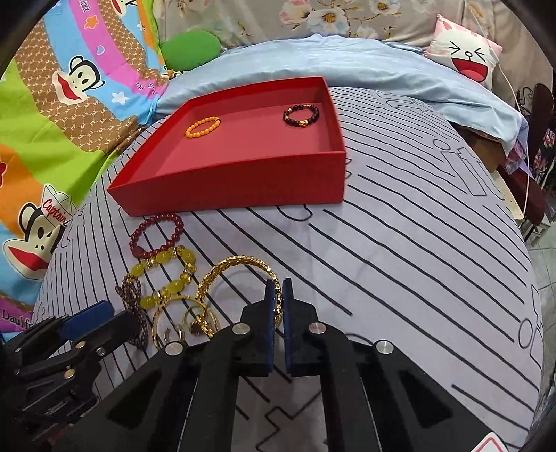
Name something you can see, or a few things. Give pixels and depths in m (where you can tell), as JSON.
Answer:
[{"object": "gold bangle", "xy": [240, 268]}, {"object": "red tray", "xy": [243, 195], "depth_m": 0.173}]

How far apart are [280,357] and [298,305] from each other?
4.6cm

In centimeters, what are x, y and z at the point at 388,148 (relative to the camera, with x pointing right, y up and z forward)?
(12.4, 9.7, 20.8)

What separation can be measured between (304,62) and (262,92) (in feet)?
0.888

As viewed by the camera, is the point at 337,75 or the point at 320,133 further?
the point at 337,75

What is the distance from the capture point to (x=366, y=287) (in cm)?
13.1

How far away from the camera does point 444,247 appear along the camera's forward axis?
13.2cm

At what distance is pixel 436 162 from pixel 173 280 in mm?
289

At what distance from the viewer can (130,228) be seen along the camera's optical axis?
208mm

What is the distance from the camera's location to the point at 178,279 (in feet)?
0.509

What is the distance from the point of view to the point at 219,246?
0.172 m

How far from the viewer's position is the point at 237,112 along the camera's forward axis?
329 millimetres

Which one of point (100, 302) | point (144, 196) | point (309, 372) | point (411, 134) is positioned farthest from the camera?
point (411, 134)

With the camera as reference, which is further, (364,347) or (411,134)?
(411,134)

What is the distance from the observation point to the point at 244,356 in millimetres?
67

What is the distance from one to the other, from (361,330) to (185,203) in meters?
0.179

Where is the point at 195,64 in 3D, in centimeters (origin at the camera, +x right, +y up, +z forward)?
(-43.3, 87.0, 78.9)

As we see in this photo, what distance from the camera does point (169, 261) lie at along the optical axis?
0.568ft
